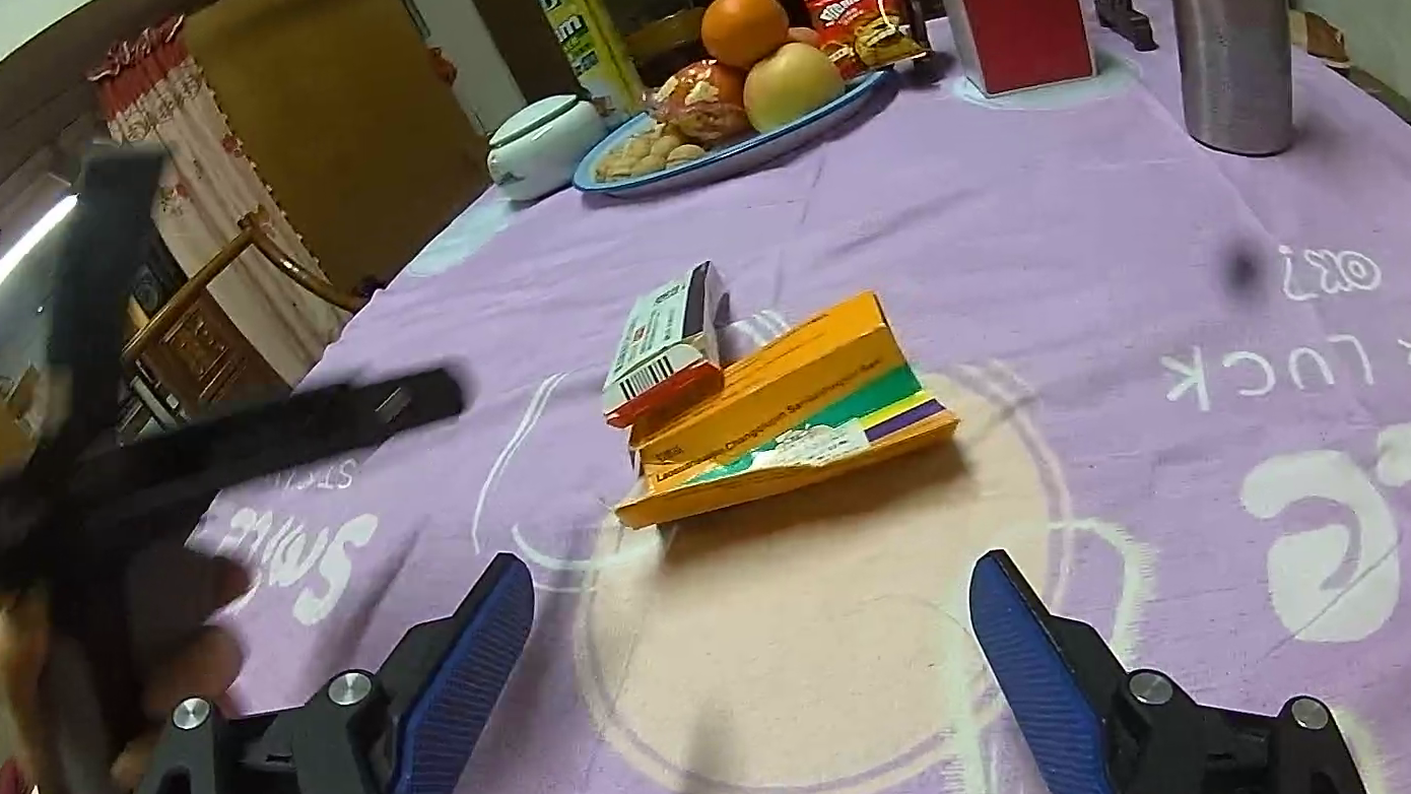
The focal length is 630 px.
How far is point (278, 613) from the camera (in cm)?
25.7
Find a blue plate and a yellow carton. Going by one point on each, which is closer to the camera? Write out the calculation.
Blue plate: at (759, 148), depth ≈ 42.6 cm
Yellow carton: at (827, 400), depth ≈ 20.7 cm
Comparison: 20.7 < 42.6
Closer to the camera: yellow carton
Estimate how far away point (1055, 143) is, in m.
0.315
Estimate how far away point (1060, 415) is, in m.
0.182
